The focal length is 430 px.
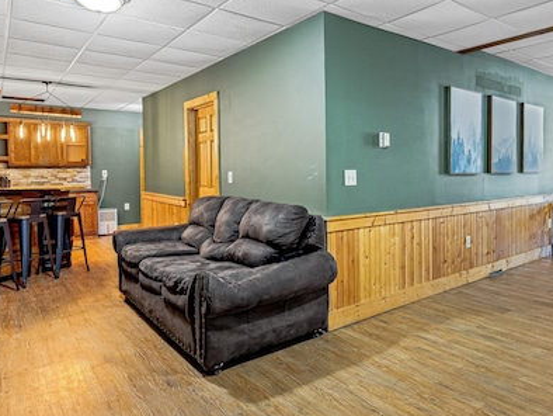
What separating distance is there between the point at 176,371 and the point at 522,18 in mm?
3858

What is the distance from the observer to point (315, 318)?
133 inches

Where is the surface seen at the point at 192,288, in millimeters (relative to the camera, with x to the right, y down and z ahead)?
(-508, 497, 2937)

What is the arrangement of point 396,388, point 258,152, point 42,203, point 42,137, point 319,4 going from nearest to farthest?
point 396,388 → point 319,4 → point 258,152 → point 42,203 → point 42,137

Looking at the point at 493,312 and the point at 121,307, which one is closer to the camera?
the point at 493,312

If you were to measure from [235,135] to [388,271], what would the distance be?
2.19 m

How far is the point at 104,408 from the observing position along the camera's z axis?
265 centimetres

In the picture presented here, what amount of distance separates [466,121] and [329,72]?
197 cm

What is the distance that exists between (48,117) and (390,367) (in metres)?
8.37

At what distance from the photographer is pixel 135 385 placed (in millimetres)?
2879

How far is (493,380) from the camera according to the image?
258 cm

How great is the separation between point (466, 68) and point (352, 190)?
2187mm

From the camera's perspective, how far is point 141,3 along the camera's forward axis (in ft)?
11.1

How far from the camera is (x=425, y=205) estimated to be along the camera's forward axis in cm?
417

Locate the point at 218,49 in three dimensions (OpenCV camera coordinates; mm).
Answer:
(-609, -1700, 4606)

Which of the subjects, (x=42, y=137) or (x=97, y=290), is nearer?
(x=97, y=290)

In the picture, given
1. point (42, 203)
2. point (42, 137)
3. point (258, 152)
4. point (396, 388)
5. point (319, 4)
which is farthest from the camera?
point (42, 137)

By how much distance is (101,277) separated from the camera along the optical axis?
560 centimetres

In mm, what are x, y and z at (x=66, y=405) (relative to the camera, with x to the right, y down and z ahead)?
(-1116, 1056, 2704)

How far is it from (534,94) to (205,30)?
4.33 metres

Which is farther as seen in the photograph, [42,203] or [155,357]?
[42,203]

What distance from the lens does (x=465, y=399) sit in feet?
7.92

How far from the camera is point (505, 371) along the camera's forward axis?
105 inches
